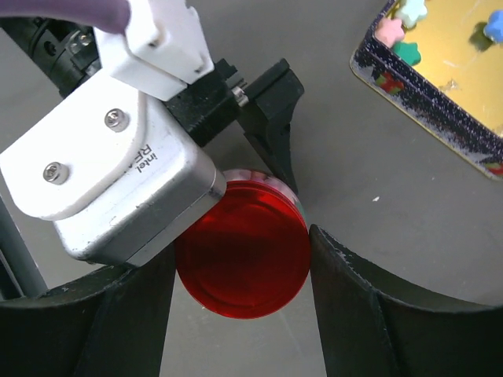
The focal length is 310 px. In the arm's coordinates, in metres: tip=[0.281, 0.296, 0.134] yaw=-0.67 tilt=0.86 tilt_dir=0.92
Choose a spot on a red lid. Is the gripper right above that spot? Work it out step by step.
Red lid: pixel (244, 260)
Where the gripper would land: (243, 232)
Error right in the picture ≈ 0.001 m
Error up in the picture ≈ -0.011 m
Picture right, in the arm's axes = (cos(yaw), sin(yaw)) = (cos(-0.67), sin(-0.67)) = (0.784, -0.621)
Picture up, in the arm's axes = (-sin(yaw), cos(yaw)) = (0.621, 0.784)
Move = error right × picture right + error up × picture up = 0.001 × (0.784, -0.621) + (-0.011) × (0.621, 0.784) = (-0.006, -0.009) m
New position = tip + move = (0.281, 0.296) + (-0.006, -0.009) = (0.275, 0.287) m
Distance to move = √((-0.006)² + (-0.009)²) = 0.011 m
Lined up (within 0.02 m)? 0.011 < 0.02, so yes
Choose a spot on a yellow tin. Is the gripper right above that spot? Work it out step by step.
Yellow tin: pixel (448, 78)
Where the gripper would land: (243, 232)
Error right in the picture ≈ 0.168 m
Error up in the picture ≈ 0.115 m
Picture right, in the arm's axes = (cos(yaw), sin(yaw)) = (cos(-0.67), sin(-0.67)) = (0.784, -0.621)
Picture up, in the arm's axes = (-sin(yaw), cos(yaw)) = (0.621, 0.784)
Move = error right × picture right + error up × picture up = 0.168 × (0.784, -0.621) + 0.115 × (0.621, 0.784) = (0.203, -0.014) m
New position = tip + move = (0.281, 0.296) + (0.203, -0.014) = (0.484, 0.282) m
Distance to move = √(0.203² + (-0.014)²) = 0.203 m
Lined up (within 0.02 m)? 0.203 ≥ 0.02, so no
